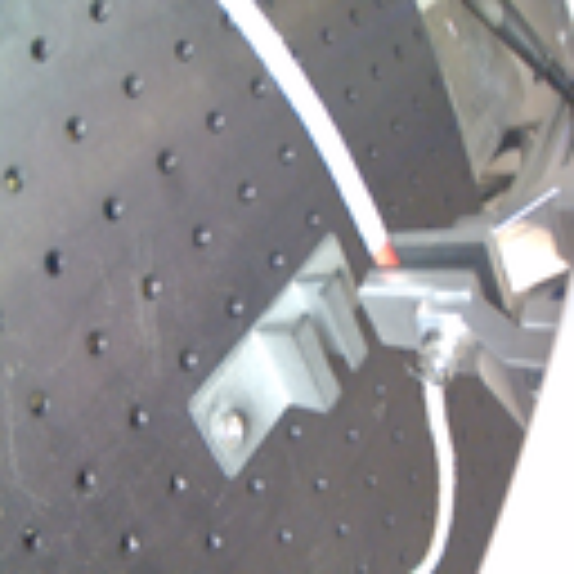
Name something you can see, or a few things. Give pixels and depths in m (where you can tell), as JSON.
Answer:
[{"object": "cable", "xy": [316, 123]}, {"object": "grey clip", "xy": [289, 365], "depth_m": 0.182}]

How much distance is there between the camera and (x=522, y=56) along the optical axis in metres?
0.489

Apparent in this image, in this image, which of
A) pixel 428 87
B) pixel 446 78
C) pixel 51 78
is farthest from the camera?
pixel 446 78

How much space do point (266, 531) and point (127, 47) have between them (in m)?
0.156

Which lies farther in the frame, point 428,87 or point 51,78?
point 428,87

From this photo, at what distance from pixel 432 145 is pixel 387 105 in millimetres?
42

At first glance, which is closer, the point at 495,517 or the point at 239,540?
the point at 239,540

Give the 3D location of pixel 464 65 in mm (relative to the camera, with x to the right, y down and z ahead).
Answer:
(224, -211, 544)

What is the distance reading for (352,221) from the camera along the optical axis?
0.742 ft

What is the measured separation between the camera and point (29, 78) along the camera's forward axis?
13.9 centimetres

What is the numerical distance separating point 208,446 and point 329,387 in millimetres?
49

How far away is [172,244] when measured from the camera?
0.171m

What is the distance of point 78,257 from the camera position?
150 mm

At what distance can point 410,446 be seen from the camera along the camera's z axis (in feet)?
0.825

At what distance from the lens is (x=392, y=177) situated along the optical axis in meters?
0.245

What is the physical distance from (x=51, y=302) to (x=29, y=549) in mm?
63

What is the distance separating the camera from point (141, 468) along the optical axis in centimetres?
16.1

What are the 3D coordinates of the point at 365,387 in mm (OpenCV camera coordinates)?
(40, 36, 230)
